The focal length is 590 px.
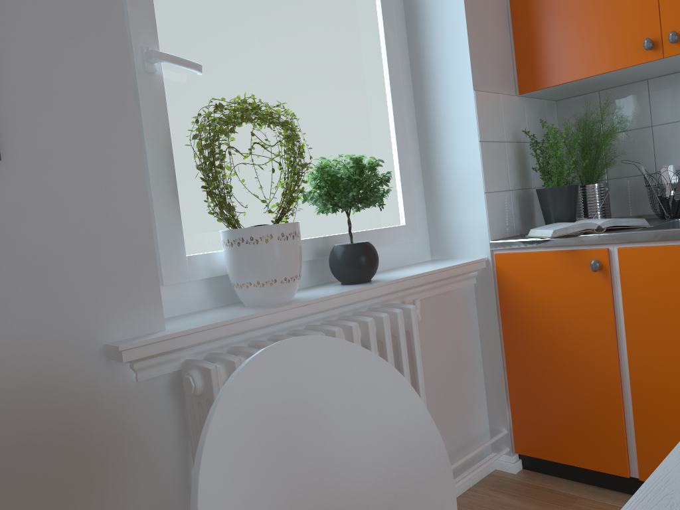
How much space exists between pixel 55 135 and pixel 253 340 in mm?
661

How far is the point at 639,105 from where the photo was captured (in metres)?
2.35

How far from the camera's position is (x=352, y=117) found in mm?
2051

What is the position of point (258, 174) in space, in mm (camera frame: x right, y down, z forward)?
(-190, -219, 1752)

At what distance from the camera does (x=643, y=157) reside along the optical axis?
2368mm

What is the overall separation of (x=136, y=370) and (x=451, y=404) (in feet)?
4.00

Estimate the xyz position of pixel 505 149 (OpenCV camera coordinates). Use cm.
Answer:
(70, -38, 226)

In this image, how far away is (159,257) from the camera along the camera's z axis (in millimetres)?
1511

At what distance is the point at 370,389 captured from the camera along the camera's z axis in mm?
782

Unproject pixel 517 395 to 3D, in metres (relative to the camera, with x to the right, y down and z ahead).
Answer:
(0.71, 0.54, 2.14)

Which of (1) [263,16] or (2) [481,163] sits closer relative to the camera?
(1) [263,16]

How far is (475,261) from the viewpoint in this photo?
211 centimetres

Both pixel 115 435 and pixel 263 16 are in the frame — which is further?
pixel 263 16

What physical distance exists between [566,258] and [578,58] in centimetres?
77

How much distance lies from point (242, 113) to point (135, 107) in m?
0.33

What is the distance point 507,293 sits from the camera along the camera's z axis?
83.7 inches

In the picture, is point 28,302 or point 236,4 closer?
point 28,302

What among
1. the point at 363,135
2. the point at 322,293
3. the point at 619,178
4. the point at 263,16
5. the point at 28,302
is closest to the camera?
the point at 28,302

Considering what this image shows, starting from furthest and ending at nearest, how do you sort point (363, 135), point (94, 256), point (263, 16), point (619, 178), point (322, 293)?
1. point (619, 178)
2. point (363, 135)
3. point (263, 16)
4. point (322, 293)
5. point (94, 256)

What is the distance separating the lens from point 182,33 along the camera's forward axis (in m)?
1.60

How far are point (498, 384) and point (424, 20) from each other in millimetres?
1403

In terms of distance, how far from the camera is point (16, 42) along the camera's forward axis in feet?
3.75

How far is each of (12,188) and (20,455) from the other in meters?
0.51
